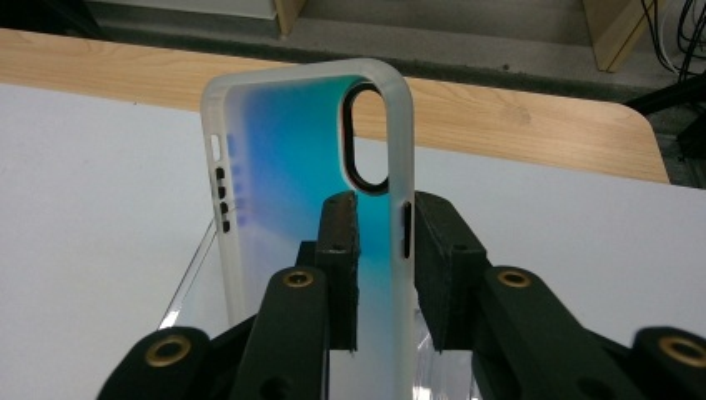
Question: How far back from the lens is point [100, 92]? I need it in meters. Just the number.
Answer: 0.325

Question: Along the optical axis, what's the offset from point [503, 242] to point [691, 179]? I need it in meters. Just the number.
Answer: 0.770

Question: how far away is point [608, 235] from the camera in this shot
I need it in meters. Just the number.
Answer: 0.206

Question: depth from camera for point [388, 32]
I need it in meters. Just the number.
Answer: 1.404

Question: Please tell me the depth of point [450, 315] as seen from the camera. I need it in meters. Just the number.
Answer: 0.075

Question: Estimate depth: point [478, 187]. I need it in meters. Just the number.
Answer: 0.227

